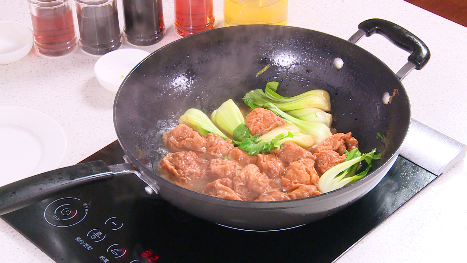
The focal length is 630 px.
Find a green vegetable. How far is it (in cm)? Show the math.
Position in the image: (287, 102)
Opposite edges: (244, 96), (329, 101)
Apparent size = √((329 - 244)² + (101 - 96)²) = 85 px
Real size ≈ 10.7 cm
Distance from the camera = focal length × real size / apparent size = 630 × 10.7 / 85 = 79.3 cm
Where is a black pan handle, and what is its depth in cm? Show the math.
Position in the image: (397, 41)
Opposite edges: (362, 22), (427, 60)
Apparent size = √((427 - 362)² + (60 - 22)²) = 75 px
Real size ≈ 8.8 cm
Distance from the camera = focal length × real size / apparent size = 630 × 8.8 / 75 = 73.9 cm
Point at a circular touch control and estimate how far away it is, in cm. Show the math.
Position in the image: (66, 212)
Opposite edges: (44, 216), (88, 208)
Apparent size = √((88 - 44)² + (216 - 208)²) = 45 px
Real size ≈ 4.6 cm
Distance from the camera = focal length × real size / apparent size = 630 × 4.6 / 45 = 64.4 cm
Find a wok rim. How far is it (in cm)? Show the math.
Position in the image: (255, 204)
Opposite edges: (117, 134), (402, 143)
Apparent size = √((402 - 117)² + (143 - 134)²) = 285 px
Real size ≈ 25.9 cm
Distance from the camera = focal length × real size / apparent size = 630 × 25.9 / 285 = 57.3 cm
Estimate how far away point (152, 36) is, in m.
0.88
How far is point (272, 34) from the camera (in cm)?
79.0
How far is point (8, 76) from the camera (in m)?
0.83
